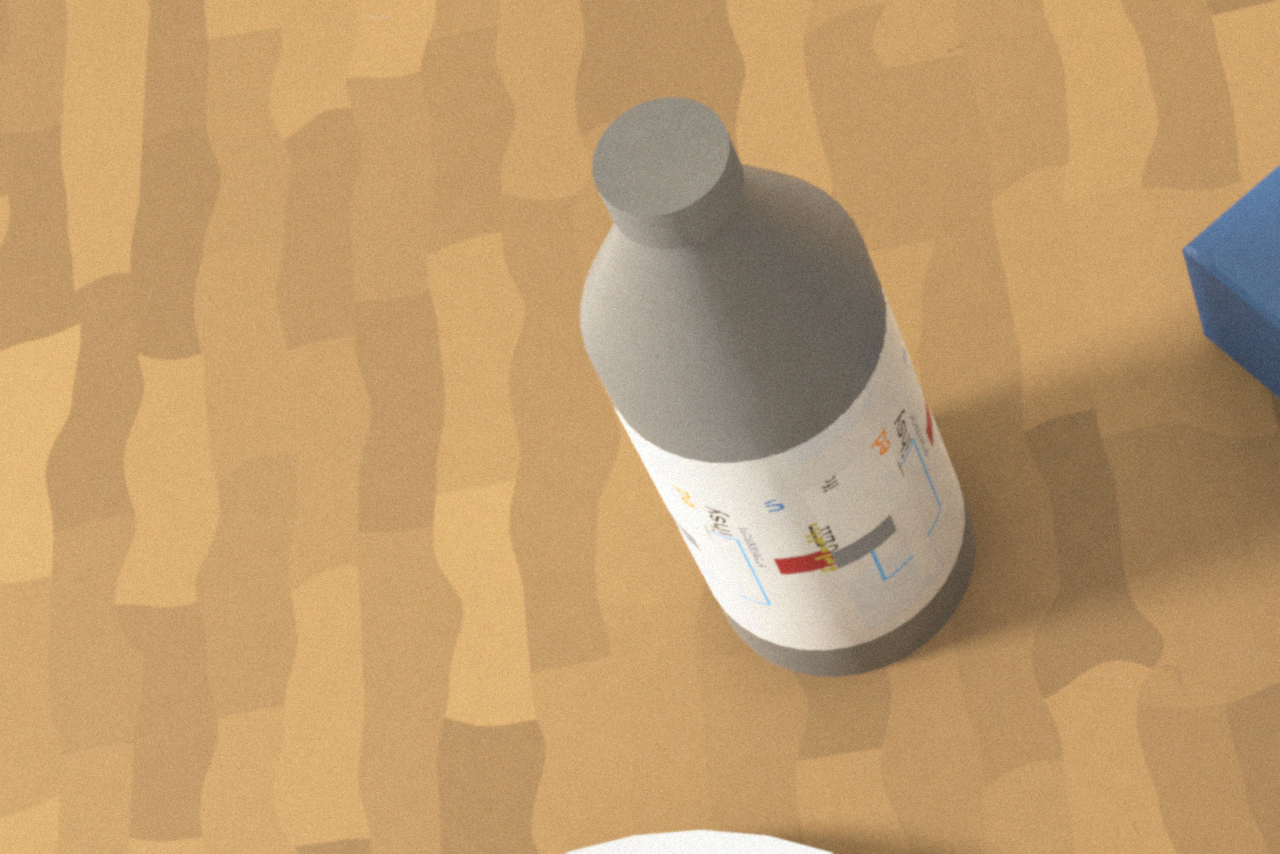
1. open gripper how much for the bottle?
65 millimetres.
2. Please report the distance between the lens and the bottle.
811 millimetres.
